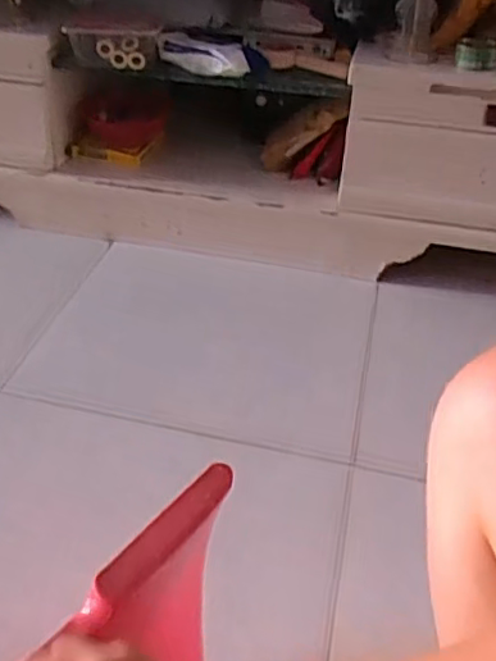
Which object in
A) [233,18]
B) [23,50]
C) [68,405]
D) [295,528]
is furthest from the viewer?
[233,18]

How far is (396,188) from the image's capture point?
1.261 metres

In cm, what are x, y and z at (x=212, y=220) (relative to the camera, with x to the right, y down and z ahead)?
(-6.8, -21.0, 136.2)

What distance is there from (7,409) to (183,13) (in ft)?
2.808

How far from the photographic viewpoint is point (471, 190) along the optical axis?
1.233 metres

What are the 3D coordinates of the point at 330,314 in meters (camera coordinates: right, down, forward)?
(0.150, -0.033, 1.350)

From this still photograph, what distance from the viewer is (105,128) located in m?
1.398

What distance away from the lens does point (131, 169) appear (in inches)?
55.78

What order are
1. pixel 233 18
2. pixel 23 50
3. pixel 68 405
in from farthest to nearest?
1. pixel 233 18
2. pixel 23 50
3. pixel 68 405

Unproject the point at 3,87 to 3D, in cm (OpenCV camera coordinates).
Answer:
(-45.5, -45.1, 128.9)

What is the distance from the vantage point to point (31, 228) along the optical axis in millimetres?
1458

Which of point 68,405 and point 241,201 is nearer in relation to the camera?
point 68,405

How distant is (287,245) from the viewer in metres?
1.360

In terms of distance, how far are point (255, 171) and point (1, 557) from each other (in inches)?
32.92

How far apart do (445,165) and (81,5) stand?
2.512 feet

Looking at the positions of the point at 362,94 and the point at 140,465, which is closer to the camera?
the point at 140,465

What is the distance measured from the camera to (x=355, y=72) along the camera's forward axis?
1.134 m

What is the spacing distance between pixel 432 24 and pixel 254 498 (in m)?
0.799

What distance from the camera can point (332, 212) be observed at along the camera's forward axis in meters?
1.314

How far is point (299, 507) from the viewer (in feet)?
3.010

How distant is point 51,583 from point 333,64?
94.7 cm

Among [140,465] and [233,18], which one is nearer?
[140,465]

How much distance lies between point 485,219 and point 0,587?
0.936 metres
